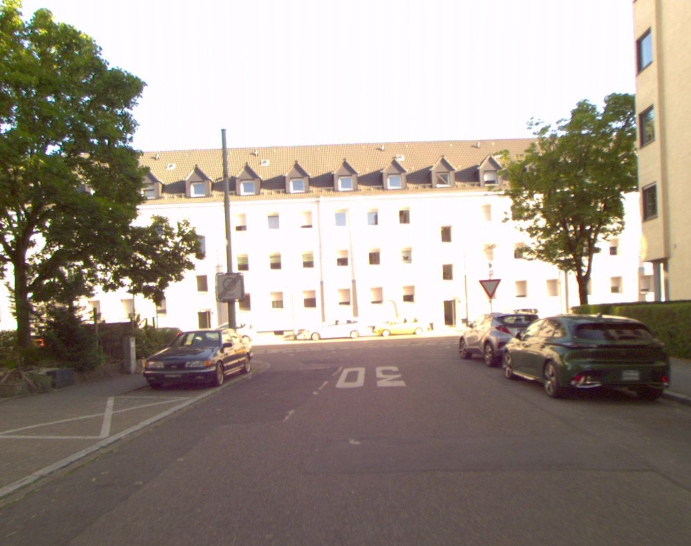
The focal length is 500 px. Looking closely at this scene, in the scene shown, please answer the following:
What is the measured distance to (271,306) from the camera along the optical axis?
38536mm

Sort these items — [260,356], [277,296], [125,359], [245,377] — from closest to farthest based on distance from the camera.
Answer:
[245,377] < [125,359] < [260,356] < [277,296]

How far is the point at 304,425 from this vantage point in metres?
7.48

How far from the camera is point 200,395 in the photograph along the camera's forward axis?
1135 cm

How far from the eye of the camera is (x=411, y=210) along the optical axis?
40265 mm

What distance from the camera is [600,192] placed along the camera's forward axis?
20256mm

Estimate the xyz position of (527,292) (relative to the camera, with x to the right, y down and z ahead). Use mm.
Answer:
(14361, 1731, 40244)

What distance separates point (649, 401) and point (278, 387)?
7.77 metres

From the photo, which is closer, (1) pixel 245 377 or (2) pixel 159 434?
(2) pixel 159 434

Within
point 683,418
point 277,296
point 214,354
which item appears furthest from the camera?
point 277,296

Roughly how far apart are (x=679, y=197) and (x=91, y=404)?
18.7 metres

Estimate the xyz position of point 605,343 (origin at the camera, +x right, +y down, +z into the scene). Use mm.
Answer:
(4062, 1136, 7916)

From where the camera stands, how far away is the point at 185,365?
442 inches

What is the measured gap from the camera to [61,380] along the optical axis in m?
11.8

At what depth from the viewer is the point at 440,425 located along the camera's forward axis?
717 centimetres

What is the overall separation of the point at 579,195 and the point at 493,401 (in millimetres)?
14477

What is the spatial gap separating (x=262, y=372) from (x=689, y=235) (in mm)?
14533

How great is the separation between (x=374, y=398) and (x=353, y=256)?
1170 inches

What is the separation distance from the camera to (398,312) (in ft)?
128

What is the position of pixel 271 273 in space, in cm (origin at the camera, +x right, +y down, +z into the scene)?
(-589, 17, 3874)

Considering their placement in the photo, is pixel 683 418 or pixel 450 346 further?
pixel 450 346

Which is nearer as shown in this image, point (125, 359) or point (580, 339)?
point (580, 339)

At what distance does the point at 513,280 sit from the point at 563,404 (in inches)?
1304
